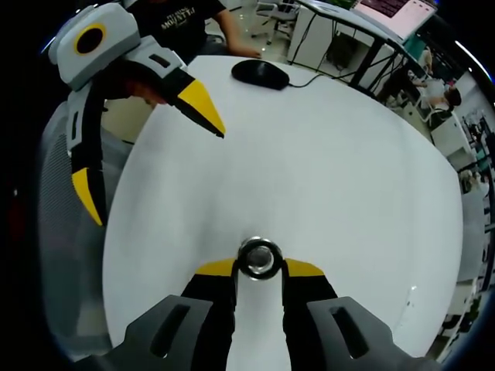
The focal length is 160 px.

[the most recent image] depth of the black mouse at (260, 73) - 24.4 centimeters
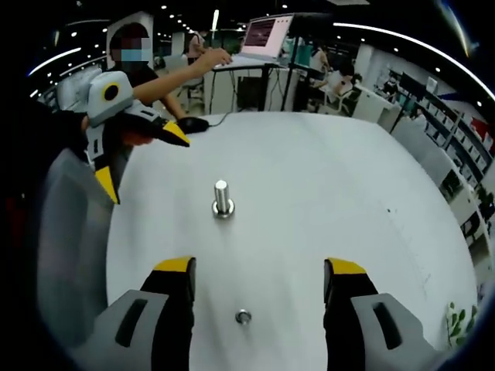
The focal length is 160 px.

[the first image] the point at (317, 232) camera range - 19.7 centimeters
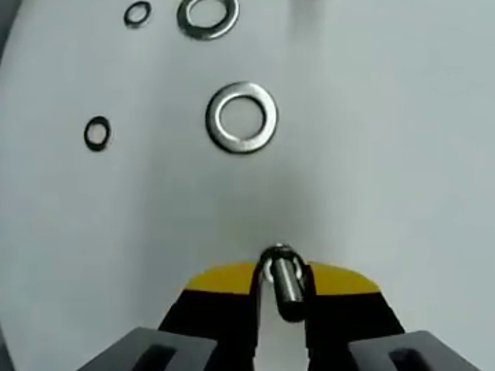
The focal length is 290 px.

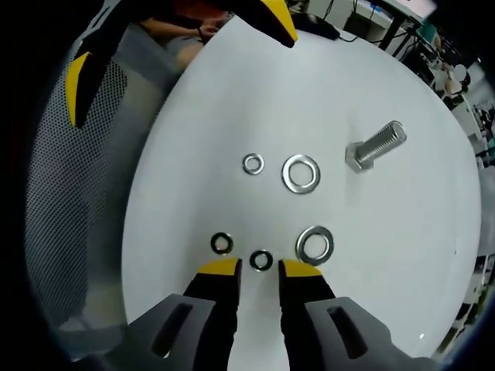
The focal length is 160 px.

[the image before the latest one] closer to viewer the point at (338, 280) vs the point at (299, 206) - the point at (338, 280)
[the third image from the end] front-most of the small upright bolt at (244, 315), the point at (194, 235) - the small upright bolt at (244, 315)
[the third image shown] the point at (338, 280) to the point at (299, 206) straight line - 5.4 centimeters
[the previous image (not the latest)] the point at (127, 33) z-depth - 14.4 centimeters
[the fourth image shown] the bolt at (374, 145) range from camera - 10.5 centimeters
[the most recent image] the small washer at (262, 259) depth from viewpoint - 12.9 centimeters
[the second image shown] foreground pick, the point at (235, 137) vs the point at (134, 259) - the point at (134, 259)
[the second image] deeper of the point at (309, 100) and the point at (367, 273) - the point at (309, 100)
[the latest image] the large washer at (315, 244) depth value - 13.0 centimeters
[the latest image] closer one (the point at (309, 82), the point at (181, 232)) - the point at (181, 232)
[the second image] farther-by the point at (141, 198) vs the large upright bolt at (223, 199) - 3.7 centimeters
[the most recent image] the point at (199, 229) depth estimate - 13.3 centimeters
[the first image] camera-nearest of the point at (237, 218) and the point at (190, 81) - the point at (190, 81)
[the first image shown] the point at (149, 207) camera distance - 19.1 centimeters
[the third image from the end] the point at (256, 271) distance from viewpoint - 20.7 centimeters
